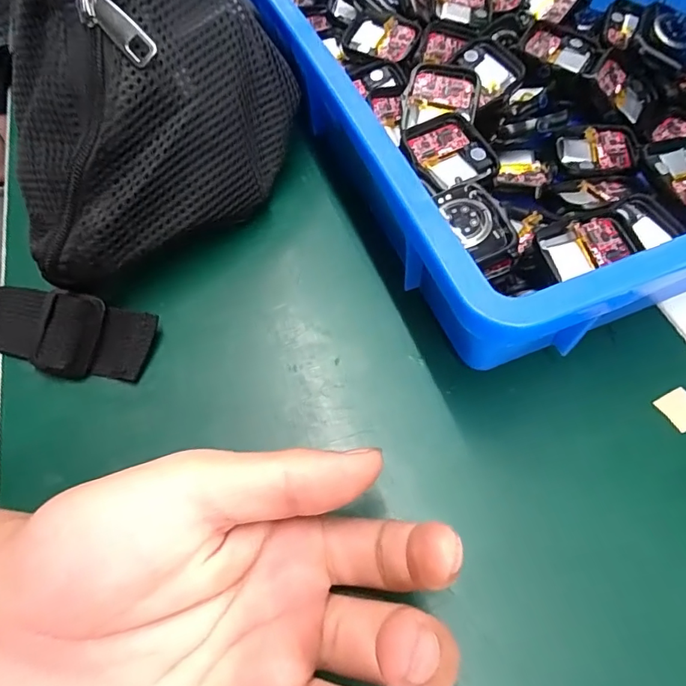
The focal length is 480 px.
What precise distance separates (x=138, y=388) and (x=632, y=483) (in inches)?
8.29

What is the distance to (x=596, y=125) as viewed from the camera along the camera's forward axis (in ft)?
0.877

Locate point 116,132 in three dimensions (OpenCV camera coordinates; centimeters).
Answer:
(-9.8, -9.1, 20.8)

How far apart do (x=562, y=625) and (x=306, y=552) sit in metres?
0.091

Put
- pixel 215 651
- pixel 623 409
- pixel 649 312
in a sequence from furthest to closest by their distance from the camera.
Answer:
pixel 649 312, pixel 623 409, pixel 215 651

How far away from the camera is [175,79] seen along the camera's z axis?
216 millimetres

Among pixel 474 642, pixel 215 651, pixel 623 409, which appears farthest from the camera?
pixel 623 409

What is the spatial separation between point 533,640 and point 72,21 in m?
0.300

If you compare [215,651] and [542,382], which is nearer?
[215,651]

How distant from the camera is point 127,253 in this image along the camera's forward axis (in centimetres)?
22.4

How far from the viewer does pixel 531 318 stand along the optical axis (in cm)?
15.0

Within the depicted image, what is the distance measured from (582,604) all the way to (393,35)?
0.312 metres

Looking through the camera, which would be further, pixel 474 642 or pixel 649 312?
pixel 649 312

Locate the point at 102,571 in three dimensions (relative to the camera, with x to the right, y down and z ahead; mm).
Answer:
(-64, 61, 127)

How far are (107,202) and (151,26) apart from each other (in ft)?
0.260

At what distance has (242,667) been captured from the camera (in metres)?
0.136

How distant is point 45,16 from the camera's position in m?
0.211

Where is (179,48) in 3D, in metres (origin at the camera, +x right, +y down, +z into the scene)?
(-0.074, -0.134, 0.218)

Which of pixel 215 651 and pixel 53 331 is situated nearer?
pixel 215 651

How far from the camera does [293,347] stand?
22.5 centimetres

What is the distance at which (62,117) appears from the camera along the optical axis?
0.692 feet

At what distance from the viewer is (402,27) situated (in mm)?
296

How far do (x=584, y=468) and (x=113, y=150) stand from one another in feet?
0.778
